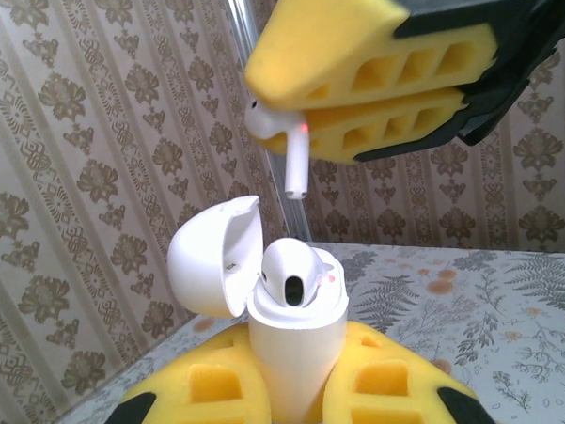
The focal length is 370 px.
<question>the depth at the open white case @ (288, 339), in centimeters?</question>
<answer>6.6 centimeters.</answer>
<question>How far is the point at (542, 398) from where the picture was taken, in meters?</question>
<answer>0.357 meters.</answer>
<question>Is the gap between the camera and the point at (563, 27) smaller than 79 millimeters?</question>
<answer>No.</answer>
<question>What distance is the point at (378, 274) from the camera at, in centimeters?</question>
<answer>66.4 centimeters.</answer>
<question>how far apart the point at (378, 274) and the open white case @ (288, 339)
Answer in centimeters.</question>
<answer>63.0 centimeters.</answer>
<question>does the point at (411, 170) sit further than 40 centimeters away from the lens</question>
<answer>Yes.</answer>
